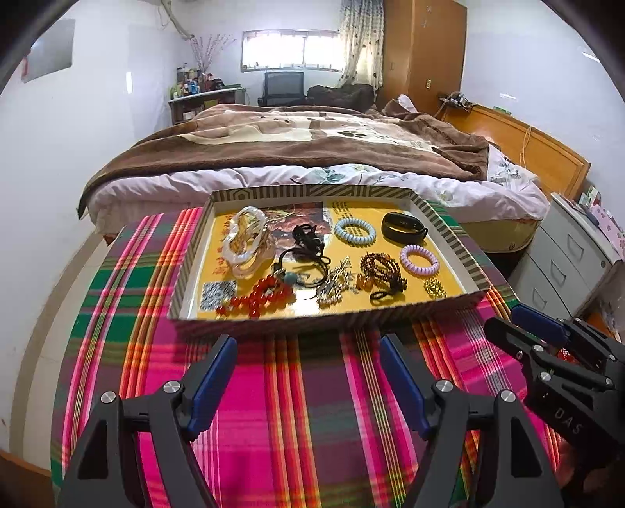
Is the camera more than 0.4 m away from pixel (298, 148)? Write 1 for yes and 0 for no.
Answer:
1
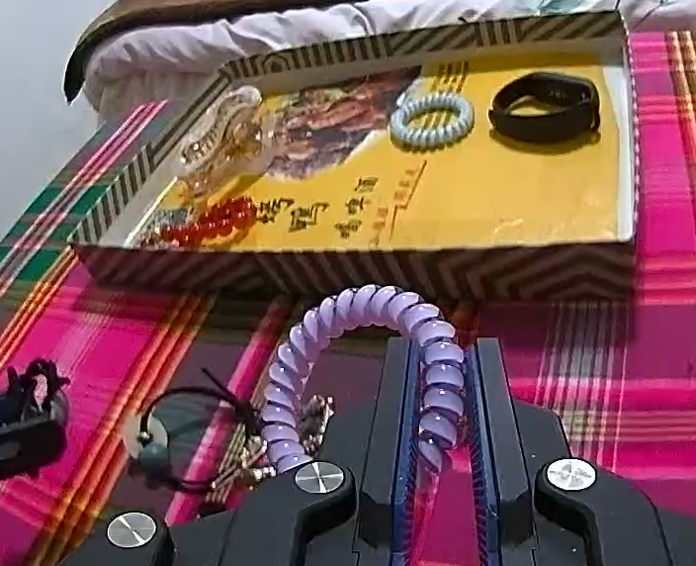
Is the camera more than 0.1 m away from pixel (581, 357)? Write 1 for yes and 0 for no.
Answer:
1
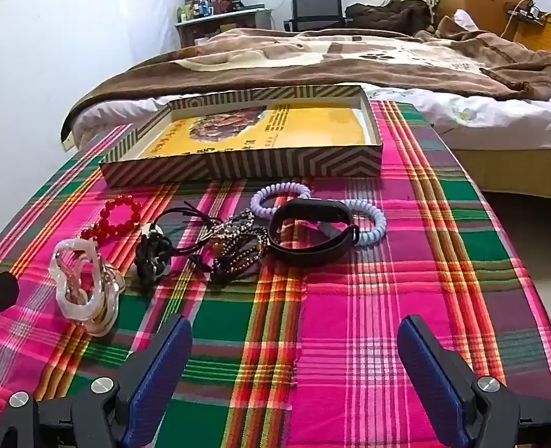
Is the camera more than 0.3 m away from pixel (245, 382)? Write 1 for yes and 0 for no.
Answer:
0
